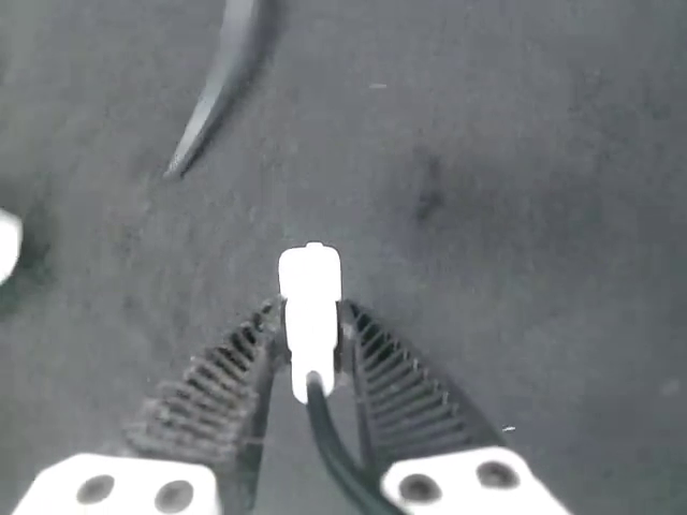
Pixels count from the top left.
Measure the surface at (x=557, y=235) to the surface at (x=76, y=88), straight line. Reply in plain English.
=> Best guess: 168 millimetres.
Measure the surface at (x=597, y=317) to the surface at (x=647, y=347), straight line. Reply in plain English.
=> Best guess: 23 millimetres.
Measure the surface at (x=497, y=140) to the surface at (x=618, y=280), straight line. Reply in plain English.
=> Best guess: 67 millimetres.
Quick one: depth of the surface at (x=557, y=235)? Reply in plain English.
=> 169 millimetres, roughly.
